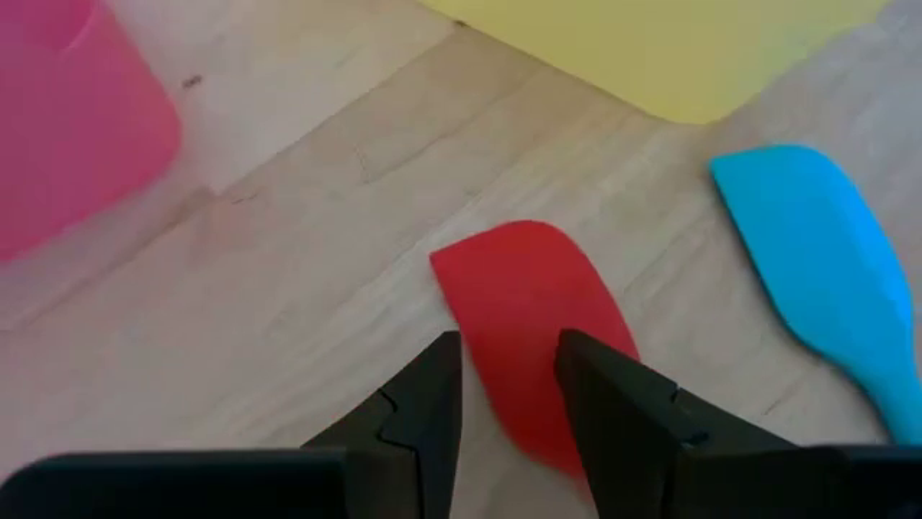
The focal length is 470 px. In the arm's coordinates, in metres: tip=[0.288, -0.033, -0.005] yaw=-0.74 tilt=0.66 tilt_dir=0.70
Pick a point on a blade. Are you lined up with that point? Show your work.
Blade: pixel (532, 325)
Spot straight below the gripper: (506, 347)
Offset right in the picture ≈ 0.006 m
Offset up in the picture ≈ 0.005 m
Picture right, in the arm's axes = (cos(yaw), sin(yaw)) = (cos(-0.74), sin(-0.74)) = (0.738, -0.674)
Picture up, in the arm's axes = (-sin(yaw), cos(yaw)) = (0.674, 0.738)
Move = offset right × picture right + offset up × picture up = 0.006 × (0.738, -0.674) + 0.005 × (0.674, 0.738) = (0.008, 0.000) m
New position = tip + move = (0.288, -0.033) + (0.008, 0.000) = (0.296, -0.033) m
Distance to move = √(0.008² + 0.000²) = 0.008 m
Lined up (within 0.02 m)? 0.008 < 0.02, so yes
